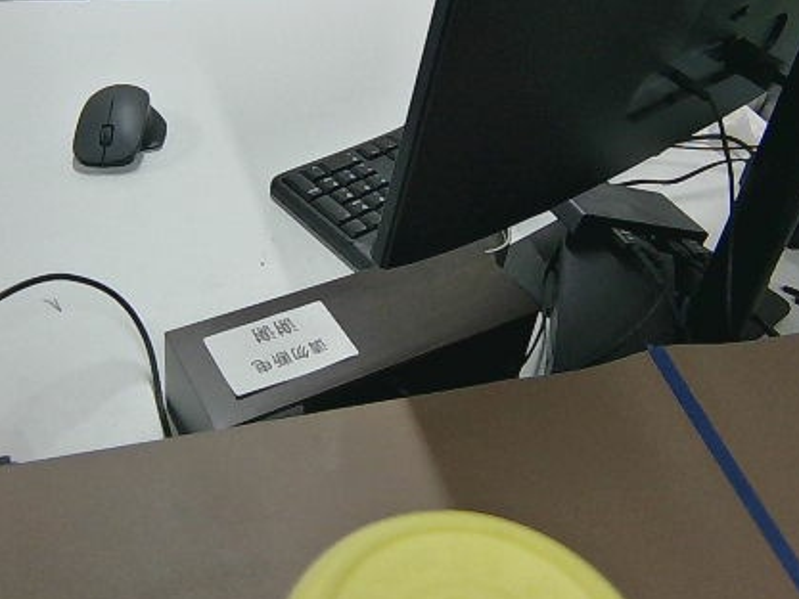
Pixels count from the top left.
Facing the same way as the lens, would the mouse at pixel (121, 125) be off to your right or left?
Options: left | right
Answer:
left
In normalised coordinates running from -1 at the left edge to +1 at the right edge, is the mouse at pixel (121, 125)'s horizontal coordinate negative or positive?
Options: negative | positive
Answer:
negative
